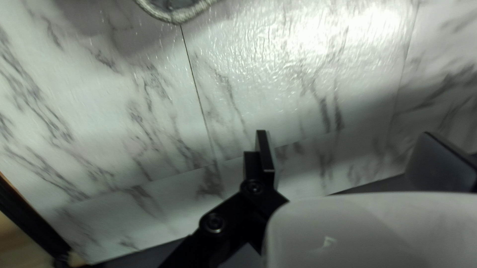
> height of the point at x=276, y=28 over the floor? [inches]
Approximately 0.0 in
